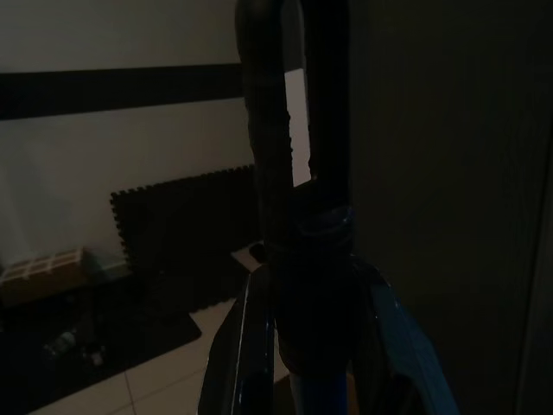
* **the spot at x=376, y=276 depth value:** 85 millimeters
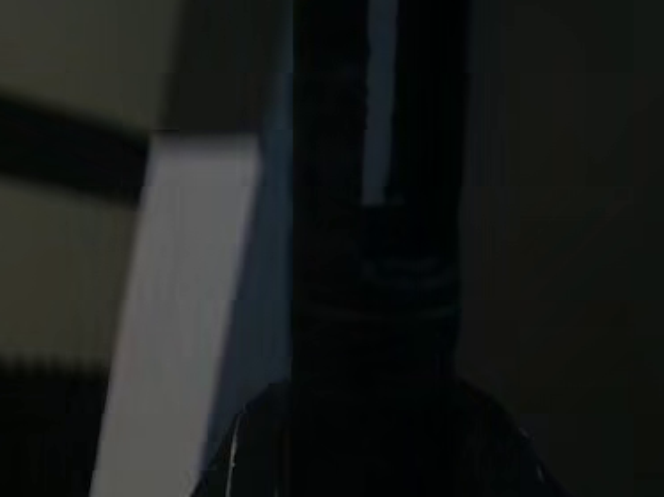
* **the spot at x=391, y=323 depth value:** 79 millimeters
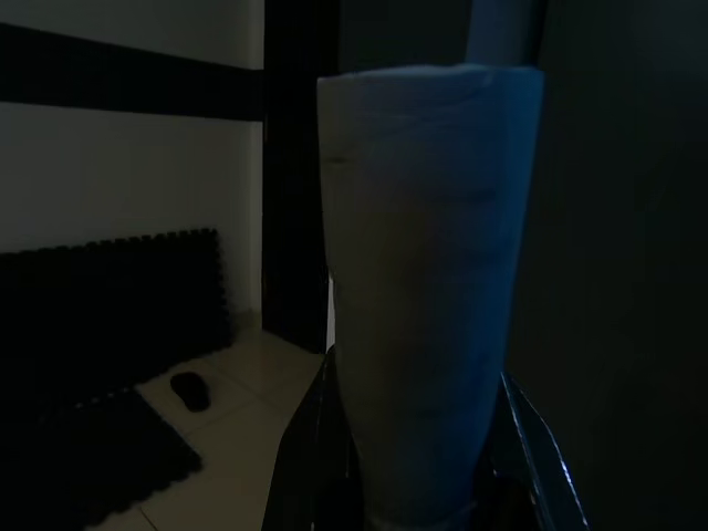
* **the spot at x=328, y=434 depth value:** 70 millimeters
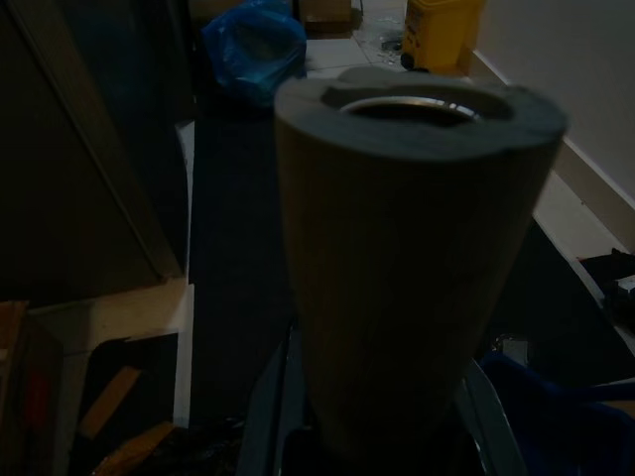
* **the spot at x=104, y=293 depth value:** 817 millimeters
